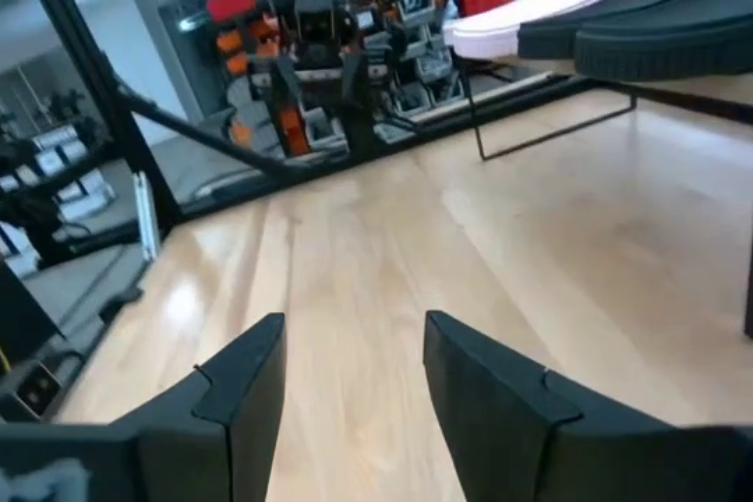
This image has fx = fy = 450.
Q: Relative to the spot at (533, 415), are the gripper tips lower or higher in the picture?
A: higher
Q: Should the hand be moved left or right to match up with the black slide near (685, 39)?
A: right
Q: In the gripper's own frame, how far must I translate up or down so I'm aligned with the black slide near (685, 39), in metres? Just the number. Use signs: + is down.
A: -0.077
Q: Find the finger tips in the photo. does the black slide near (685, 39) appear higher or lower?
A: higher
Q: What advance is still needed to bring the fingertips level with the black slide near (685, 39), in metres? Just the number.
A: 0.151
